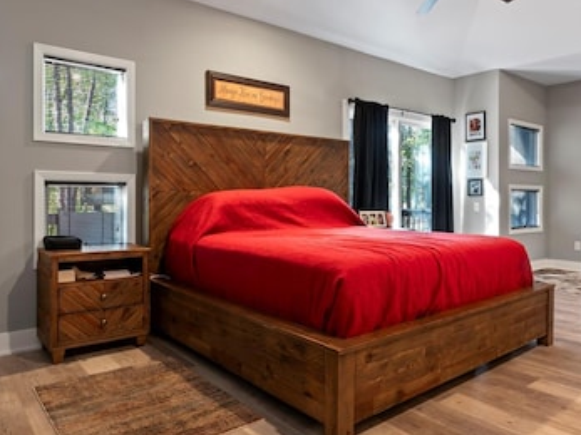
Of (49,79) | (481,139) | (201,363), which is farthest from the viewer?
(481,139)

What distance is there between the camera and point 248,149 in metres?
4.33

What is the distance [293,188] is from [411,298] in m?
2.10

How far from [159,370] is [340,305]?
1.45 metres

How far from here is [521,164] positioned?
6246mm

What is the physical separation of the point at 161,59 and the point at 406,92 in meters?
3.11

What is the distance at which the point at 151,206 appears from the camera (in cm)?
383

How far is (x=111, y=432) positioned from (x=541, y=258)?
20.6ft

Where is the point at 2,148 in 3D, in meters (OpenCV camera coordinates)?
(-1.91, -0.48, 3.47)

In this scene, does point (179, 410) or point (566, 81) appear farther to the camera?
point (566, 81)

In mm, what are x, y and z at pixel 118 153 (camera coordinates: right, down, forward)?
(-1325, -521, 3911)

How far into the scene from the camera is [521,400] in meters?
2.34

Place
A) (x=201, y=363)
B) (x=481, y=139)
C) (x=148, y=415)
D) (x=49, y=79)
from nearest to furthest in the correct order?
1. (x=148, y=415)
2. (x=201, y=363)
3. (x=49, y=79)
4. (x=481, y=139)

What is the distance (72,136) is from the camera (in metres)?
3.71

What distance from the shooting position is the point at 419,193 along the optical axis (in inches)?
241

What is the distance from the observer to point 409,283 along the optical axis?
236 cm

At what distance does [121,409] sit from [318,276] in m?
1.20

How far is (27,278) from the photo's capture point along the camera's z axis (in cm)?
359

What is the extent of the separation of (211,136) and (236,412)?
2422mm

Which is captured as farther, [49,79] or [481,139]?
[481,139]

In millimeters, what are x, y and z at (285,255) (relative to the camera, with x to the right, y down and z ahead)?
(-9, 199, 2564)

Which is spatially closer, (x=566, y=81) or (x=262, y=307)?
(x=262, y=307)

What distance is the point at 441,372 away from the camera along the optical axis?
7.97ft
